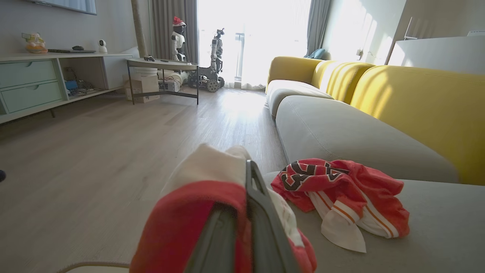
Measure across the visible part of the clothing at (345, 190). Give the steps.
True span: about 13.2 cm
Endpoints: (328, 240), (355, 163)
Span in the image = sqrt((355 - 328)^2 + (240 - 163)^2) = 82 px
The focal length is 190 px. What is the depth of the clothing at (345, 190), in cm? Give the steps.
Depth = focal length * true span / span in the image = 190 * 13.2 / 82 = 30.6 cm
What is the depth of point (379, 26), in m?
1.866
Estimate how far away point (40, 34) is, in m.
1.562
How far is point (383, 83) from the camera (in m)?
1.229
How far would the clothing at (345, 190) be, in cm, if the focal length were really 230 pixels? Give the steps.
Depth = focal length * true span / span in the image = 230 * 13.2 / 82 = 37.0 cm
